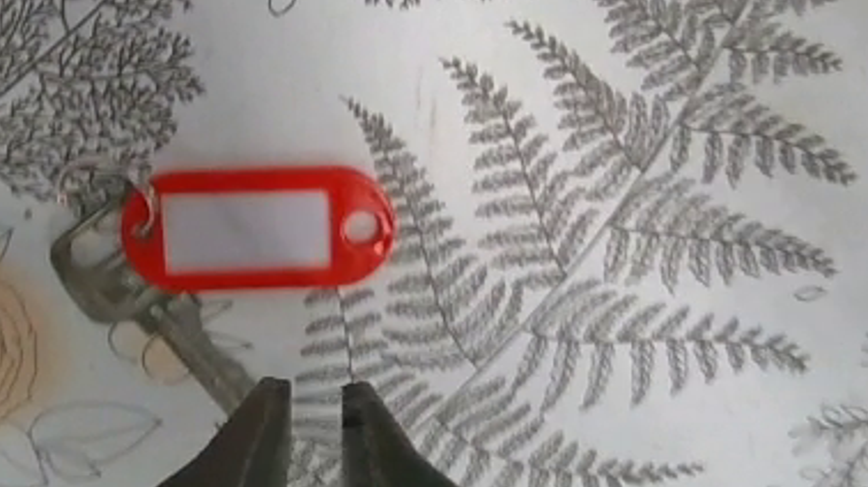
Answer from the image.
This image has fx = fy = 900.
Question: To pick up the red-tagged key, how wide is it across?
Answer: 22 mm

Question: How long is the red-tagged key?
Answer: 49 mm

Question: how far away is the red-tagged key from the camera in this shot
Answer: 162 mm

